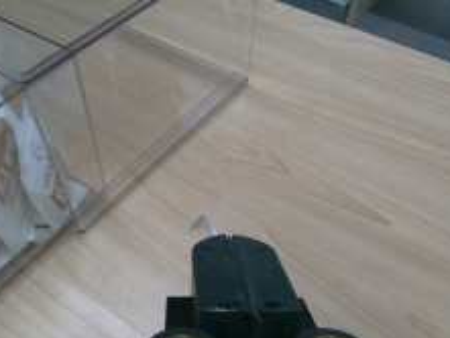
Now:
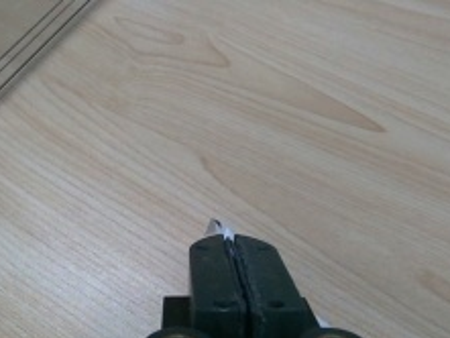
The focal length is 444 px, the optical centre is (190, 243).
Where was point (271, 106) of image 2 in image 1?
[315, 202]
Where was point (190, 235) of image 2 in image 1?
hidden
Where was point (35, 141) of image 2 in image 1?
[161, 211]
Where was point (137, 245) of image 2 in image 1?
hidden
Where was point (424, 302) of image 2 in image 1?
[409, 333]
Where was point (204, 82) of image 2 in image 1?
[271, 182]
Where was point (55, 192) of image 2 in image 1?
[174, 244]
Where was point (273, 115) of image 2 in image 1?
[316, 207]
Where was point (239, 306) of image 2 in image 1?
on the gripper
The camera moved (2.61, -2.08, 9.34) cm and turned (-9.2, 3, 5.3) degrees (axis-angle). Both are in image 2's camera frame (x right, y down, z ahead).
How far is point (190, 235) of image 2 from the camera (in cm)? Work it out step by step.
Match in image 1: hidden, so can't triangulate
Estimated depth ≈ 16.1 cm
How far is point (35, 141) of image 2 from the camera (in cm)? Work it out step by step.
Match in image 1: (161, 211)
Lens distortion: small
Without the rotation = (161, 211) rotated by (9.2, -3, -5.3) degrees = (130, 142)
Parallax in x = 130 − 35 = 95 px
Pixels from centre = 130 − 190 = -60 px
Depth = (focal length × move right − pixels from centre × move ahead) / parallax = (444 × 2.61 − (-60) × 9.34) / 95 = (1158.84 − (-560.4)) / 95 = 1719.24 / 95 = 18.1 cm
